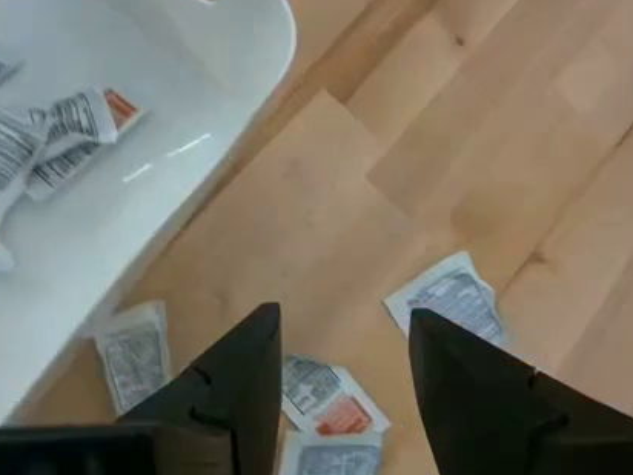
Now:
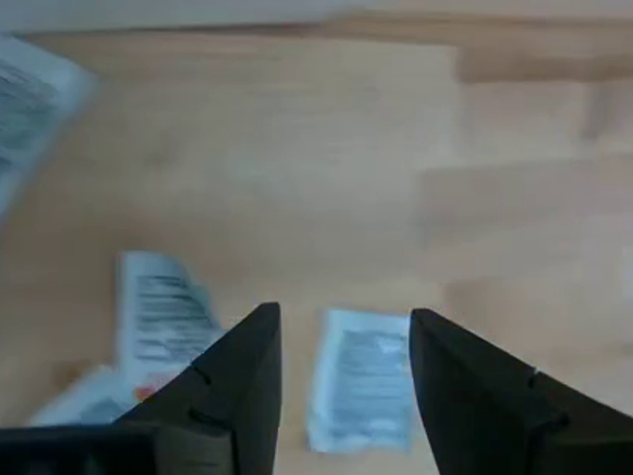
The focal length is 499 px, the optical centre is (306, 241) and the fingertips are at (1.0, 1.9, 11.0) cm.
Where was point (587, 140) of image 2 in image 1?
[460, 46]
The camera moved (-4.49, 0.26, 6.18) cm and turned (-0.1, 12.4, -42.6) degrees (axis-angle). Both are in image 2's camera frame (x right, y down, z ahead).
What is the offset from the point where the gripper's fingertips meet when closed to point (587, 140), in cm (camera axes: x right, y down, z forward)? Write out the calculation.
Same point in image 1: (460, 46)
Lens distortion: small
Corrected for the turn = (460, 46) rotated by (0.1, -12.4, 42.6) degrees = (441, 167)
Parallax in x = 441 - 587 = -146 px
Pixels from centre = 441 - 306 = 135 px
Depth = (focal length · move right - pixels from centre · move ahead) / parallax = (499 · (-4.49) - 135 · 6.18) / (-146) = (-2240.51 - 834.3) / (-146) = -3074.81 / (-146) = 21.1 cm
Right of the camera = (x - centre x) · depth / focal length = (587 - 306) · 21.1 / 499 = 11.9 cm
Down from the camera = (y - centre y) · depth / focal length = (140 - 241) · 21.1 / 499 = -4.3 cm
Offset = (right, down, depth) - fingertips = (11.9, -4.3, 21.1) - (1.0, 1.9, 11.0) = (10.9, -6.2, 10.1) cm
If I closed now, would that point be between the fingertips? no
